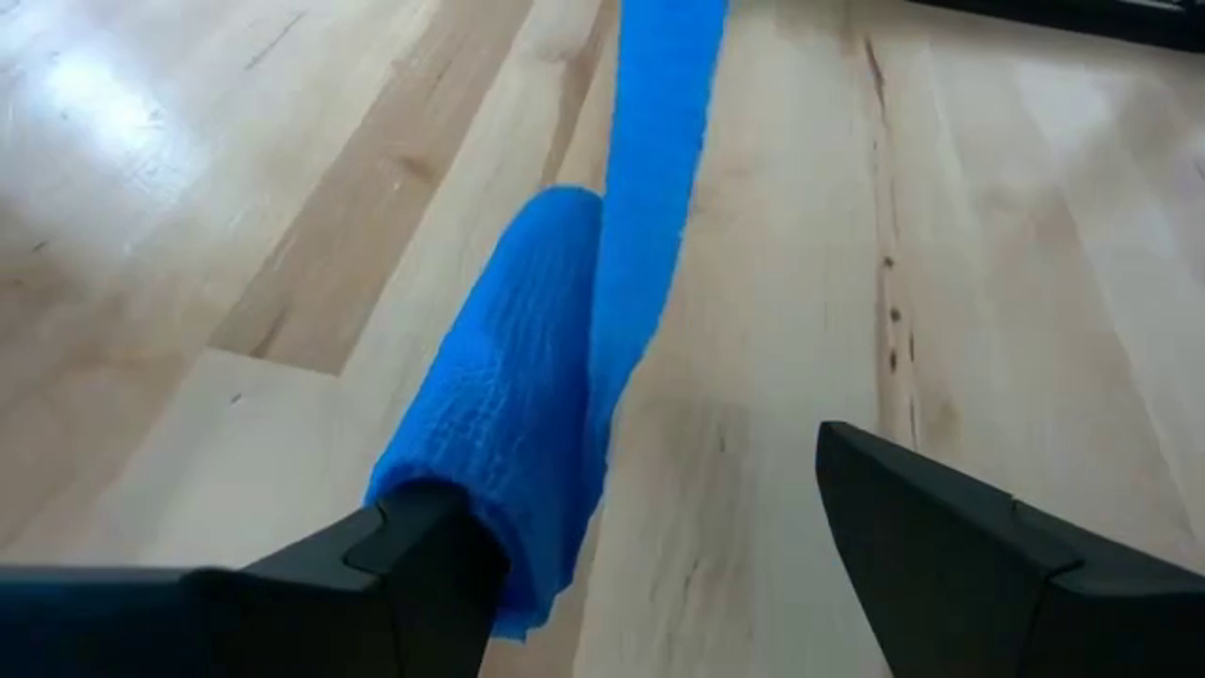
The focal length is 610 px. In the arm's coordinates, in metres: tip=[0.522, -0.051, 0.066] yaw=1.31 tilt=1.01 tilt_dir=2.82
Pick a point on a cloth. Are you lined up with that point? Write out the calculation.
Cloth: pixel (503, 432)
Where the gripper would land, going straight down: (619, 573)
Offset right in the image ≈ -0.027 m
Offset up in the image ≈ -0.005 m, ignoring height (the point only appears above the landing spot because of the viewpoint)
Image right, in the arm's axes = (cos(yaw), sin(yaw)) = (cos(1.31), sin(1.31)) = (0.258, 0.966)
Image up, in the arm's axes = (-sin(yaw), cos(yaw)) = (-0.966, 0.258)
Move = offset right × image right + offset up × image up = -0.027 × (0.258, 0.966) + (-0.005) × (-0.966, 0.258) = (-0.002, -0.027) m
Goal = tip + move = (0.522, -0.051) + (-0.002, -0.027) = (0.520, -0.078) m
Length of the move = √((-0.002)² + (-0.027)²) = 0.027 m
Lined up (within 0.02 m)? 0.027 ≥ 0.02, so no
